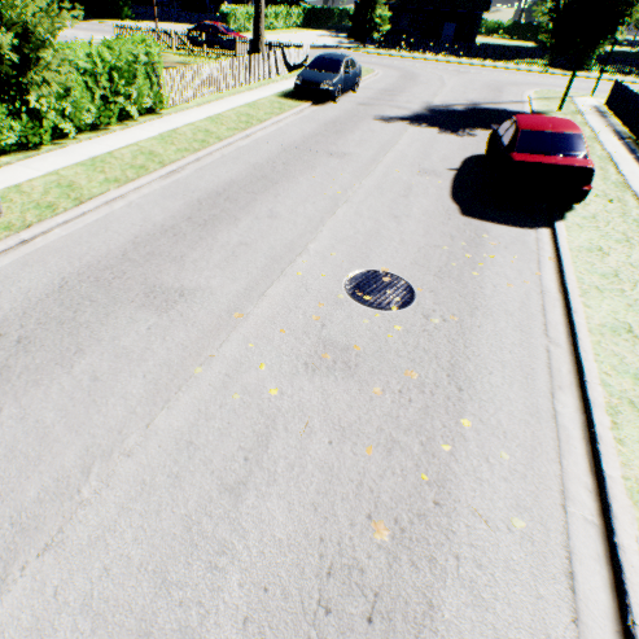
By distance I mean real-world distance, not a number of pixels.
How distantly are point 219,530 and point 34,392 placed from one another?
267 centimetres

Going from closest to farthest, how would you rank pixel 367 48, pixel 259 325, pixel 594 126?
1. pixel 259 325
2. pixel 594 126
3. pixel 367 48

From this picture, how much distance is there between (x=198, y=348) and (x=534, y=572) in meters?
4.08

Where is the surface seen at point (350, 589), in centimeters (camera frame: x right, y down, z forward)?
(23, 211, 345)

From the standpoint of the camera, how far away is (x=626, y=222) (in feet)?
31.2

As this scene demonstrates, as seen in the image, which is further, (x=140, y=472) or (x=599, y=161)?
(x=599, y=161)

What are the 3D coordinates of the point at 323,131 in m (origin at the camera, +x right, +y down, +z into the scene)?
(0.10, -6.52, 13.90)

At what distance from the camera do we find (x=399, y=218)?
8.90 meters

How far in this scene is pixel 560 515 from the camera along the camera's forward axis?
4.15m

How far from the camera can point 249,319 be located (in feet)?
19.1

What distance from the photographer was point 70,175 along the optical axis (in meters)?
8.95

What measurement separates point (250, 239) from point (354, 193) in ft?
11.0

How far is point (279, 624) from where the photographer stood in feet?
10.5

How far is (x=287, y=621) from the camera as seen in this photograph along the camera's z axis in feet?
10.6

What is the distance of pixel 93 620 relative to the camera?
3.08 meters

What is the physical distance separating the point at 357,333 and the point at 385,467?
200 cm

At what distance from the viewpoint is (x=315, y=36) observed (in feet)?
147

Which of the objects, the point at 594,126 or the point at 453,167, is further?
the point at 594,126

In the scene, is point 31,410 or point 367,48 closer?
point 31,410

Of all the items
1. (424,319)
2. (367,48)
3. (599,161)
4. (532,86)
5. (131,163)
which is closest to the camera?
(424,319)

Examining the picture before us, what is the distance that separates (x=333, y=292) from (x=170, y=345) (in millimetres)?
2604

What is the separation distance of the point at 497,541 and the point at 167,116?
14.9 meters

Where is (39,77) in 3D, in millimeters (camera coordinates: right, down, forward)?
(-4891, -4238, 6670)
